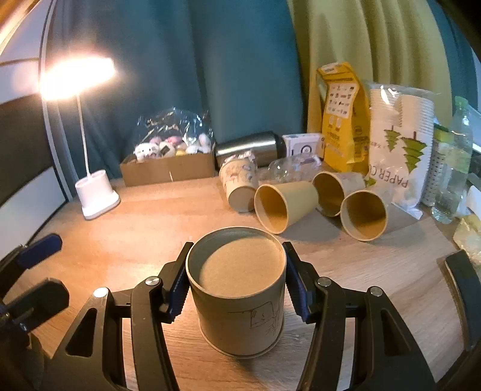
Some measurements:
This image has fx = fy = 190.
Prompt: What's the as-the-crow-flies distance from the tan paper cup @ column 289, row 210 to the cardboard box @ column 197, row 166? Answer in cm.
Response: That's roughly 28.9 cm.

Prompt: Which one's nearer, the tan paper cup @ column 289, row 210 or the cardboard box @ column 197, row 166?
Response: Should be the tan paper cup.

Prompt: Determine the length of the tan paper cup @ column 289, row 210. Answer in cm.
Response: I'd guess 9.9 cm.

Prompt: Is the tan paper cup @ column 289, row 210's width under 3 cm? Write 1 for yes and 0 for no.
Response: 0

